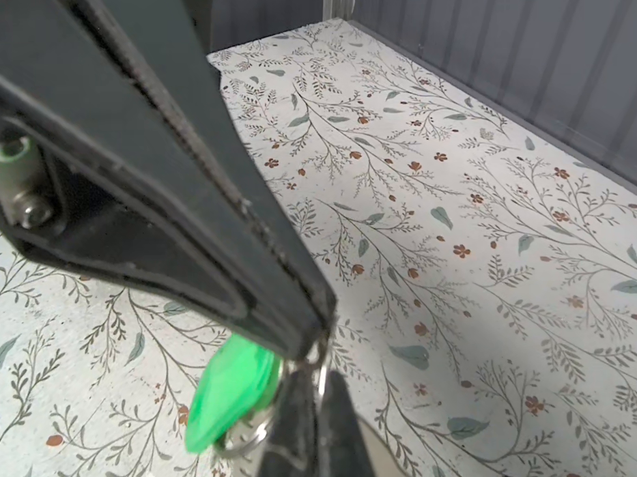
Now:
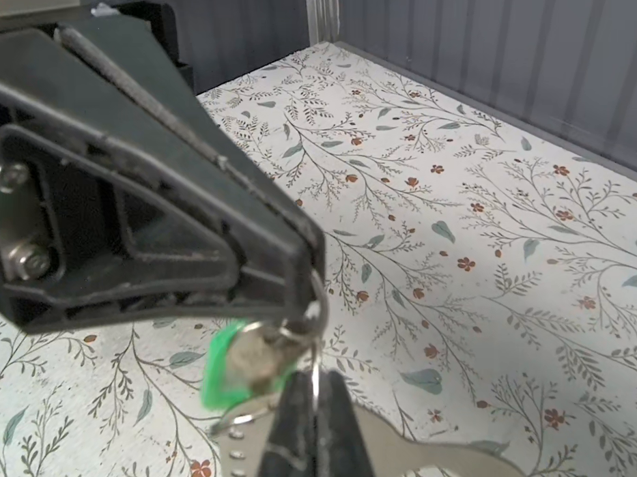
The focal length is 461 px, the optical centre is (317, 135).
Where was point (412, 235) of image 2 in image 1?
[411, 217]
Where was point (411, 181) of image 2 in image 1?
[414, 165]
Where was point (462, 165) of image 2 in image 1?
[465, 156]
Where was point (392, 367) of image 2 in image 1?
[382, 339]
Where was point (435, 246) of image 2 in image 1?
[433, 231]
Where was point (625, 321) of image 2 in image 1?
[609, 323]
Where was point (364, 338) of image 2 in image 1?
[356, 309]
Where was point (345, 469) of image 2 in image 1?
on the gripper
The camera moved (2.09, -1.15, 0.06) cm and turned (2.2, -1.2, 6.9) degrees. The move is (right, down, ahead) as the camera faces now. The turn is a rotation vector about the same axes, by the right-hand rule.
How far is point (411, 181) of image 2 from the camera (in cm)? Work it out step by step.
Same point in image 1: (414, 165)
Lens distortion: small
Corrected for the turn = (414, 165) rotated by (-2.2, 1.2, -6.9) degrees = (428, 170)
Disparity in x = 428 - 411 = 17 px
Pixels from centre = 428 - 317 = 111 px
Depth = (focal length × move right - pixels from centre × move ahead) / disparity = (461 × 2.09 - 111 × 0.06) / 17 = (963.49 - 6.66) / 17 = 956.83 / 17 = 56.3 cm
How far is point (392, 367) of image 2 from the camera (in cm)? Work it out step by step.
Same point in image 1: (382, 339)
Lens distortion: small, but non-square pixels can throw off triangulation
Depth by eye ≈ 38.4 cm
